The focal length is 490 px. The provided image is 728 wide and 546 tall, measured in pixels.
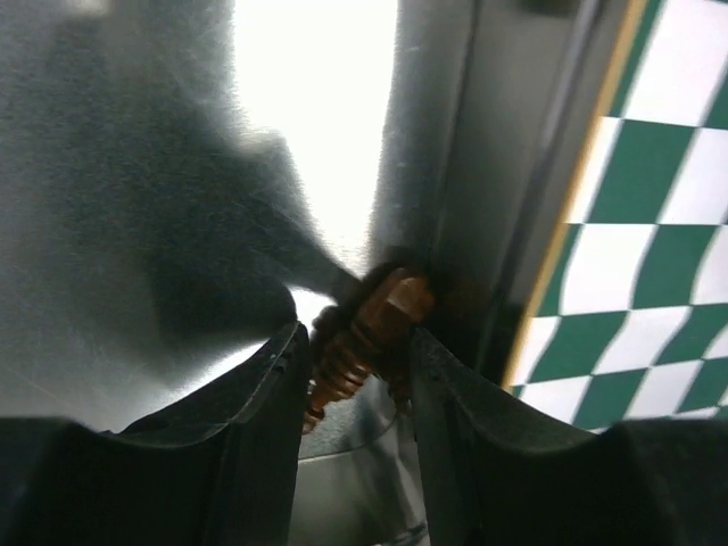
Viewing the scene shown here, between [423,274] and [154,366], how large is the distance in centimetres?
8.7

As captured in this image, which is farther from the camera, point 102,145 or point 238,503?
point 102,145

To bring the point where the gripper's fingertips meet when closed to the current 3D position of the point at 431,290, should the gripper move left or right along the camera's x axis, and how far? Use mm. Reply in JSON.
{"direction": "right", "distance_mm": 24}

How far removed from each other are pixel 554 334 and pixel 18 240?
183mm

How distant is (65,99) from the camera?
0.108 meters

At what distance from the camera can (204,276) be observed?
0.450ft

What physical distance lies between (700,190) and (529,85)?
0.409ft

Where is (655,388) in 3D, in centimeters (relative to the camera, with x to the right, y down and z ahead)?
(14.6, 5.8, 24.4)

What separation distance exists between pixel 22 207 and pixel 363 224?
0.086 m

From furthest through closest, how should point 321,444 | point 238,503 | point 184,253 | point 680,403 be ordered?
point 680,403
point 321,444
point 184,253
point 238,503

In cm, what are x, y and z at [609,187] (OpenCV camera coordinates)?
(8.6, -3.0, 17.2)

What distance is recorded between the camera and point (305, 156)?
13.1 centimetres

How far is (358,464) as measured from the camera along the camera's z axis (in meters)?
0.182

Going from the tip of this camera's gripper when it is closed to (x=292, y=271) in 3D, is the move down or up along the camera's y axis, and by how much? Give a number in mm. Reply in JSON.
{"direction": "up", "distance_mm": 20}

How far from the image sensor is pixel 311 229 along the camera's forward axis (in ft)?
0.463

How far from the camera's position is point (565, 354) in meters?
0.207

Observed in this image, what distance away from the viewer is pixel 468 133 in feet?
0.439

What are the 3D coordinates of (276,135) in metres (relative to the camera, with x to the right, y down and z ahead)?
(-0.022, -0.035, 0.126)

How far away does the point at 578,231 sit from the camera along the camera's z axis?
0.177 meters

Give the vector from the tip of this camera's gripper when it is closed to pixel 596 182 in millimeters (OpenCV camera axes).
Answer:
(83, -50, 21)

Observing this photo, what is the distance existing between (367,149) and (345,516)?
0.118 meters

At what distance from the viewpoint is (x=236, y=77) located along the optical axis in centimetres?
11.7

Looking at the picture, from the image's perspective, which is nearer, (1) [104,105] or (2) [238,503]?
(2) [238,503]

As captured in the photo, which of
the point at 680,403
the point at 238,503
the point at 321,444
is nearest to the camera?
the point at 238,503

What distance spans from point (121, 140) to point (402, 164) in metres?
0.073

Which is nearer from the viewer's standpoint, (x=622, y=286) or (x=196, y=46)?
(x=196, y=46)

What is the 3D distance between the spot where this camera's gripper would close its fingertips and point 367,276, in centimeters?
1.9
